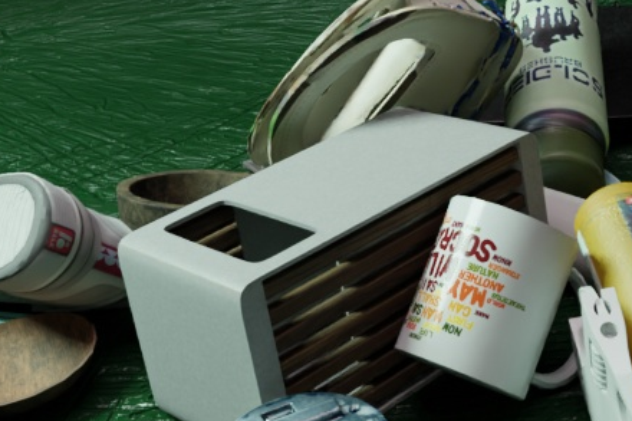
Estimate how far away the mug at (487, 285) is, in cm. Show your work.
Opposite edges: (411, 303), (574, 366)
Physical size ≈ 9.6 cm
Size in pixels = √((574 - 411)² + (366 - 303)²) = 175 px
Focal length ≈ 1320 px
Distance from the camera = focal length · physical size / size in pixels = 1320 · 9.6 / 175 = 72.4 cm
